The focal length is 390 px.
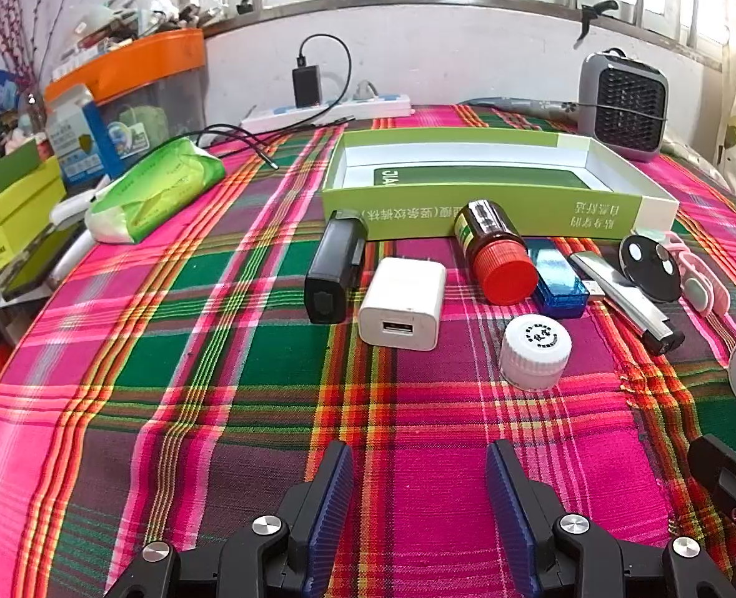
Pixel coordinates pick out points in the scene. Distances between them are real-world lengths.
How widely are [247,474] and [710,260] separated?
0.319 m

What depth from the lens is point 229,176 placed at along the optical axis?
373 mm

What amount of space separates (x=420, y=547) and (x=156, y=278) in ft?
0.752

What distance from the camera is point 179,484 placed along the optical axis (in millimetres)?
118

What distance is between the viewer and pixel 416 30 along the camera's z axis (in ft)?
1.779

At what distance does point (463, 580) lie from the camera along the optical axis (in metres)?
0.085

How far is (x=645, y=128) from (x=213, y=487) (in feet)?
1.709

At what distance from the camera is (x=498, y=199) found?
208mm

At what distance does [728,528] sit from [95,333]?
330mm

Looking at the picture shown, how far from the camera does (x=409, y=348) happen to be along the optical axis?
0.159 metres

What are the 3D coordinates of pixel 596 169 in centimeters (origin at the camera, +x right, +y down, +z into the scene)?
(20.9, -13.2, 30.4)

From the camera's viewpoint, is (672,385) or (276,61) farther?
(276,61)

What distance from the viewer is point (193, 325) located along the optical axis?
7.49 inches

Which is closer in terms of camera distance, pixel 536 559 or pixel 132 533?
pixel 536 559

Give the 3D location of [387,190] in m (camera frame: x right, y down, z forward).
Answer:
(0.010, -0.060, 0.208)

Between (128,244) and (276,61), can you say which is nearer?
(128,244)

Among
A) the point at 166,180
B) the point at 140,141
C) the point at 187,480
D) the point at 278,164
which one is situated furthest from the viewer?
the point at 140,141

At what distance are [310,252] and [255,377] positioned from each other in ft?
0.313

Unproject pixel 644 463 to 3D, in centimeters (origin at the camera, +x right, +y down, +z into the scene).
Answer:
(9.8, 5.6, 10.2)

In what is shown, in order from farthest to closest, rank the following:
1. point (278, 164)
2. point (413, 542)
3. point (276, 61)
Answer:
point (276, 61), point (278, 164), point (413, 542)

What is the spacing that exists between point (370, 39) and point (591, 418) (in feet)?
2.193

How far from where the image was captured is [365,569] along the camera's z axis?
0.091 m

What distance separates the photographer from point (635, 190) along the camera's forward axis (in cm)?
24.9
